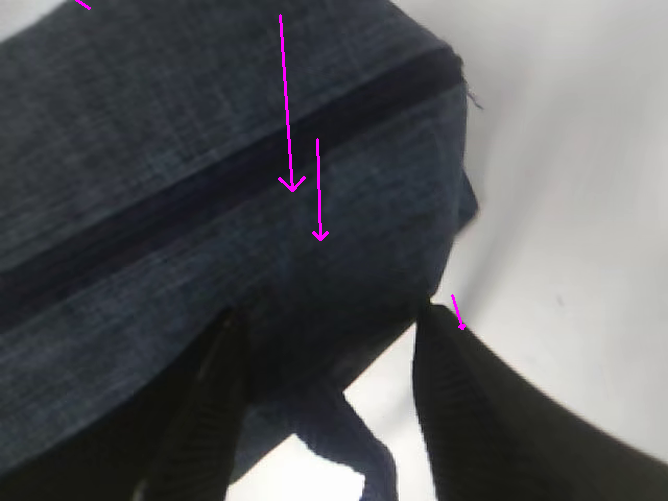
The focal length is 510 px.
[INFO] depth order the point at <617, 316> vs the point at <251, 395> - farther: The point at <617, 316>
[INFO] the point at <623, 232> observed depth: 25.5 cm
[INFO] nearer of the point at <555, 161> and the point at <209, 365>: The point at <209, 365>
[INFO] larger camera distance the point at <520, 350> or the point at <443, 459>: The point at <520, 350>
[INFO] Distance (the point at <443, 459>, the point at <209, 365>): 4.8 cm
